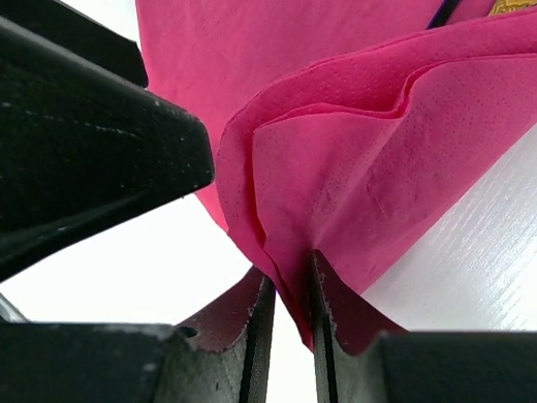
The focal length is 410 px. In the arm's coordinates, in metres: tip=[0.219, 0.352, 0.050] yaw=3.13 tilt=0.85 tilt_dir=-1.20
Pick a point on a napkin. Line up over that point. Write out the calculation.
Napkin: at (353, 119)
Where the gripper would land: (322, 244)
Offset right in the image ≈ 0.028 m
Offset up in the image ≈ 0.046 m
Image right, in the arm's axes = (cos(yaw), sin(yaw)) = (cos(3.13), sin(3.13)) = (-1.000, 0.012)
Image up, in the arm's axes = (-sin(yaw), cos(yaw)) = (-0.012, -1.000)
Move = offset right × image right + offset up × image up = 0.028 × (-1.000, 0.012) + 0.046 × (-0.012, -1.000) = (-0.029, -0.046) m
Target = tip + move = (0.219, 0.352) + (-0.029, -0.046) = (0.190, 0.306) m
Length of the move = √((-0.029)² + (-0.046)²) = 0.054 m
Lined up before moving (within 0.02 m)? 0.054 ≥ 0.02, so no
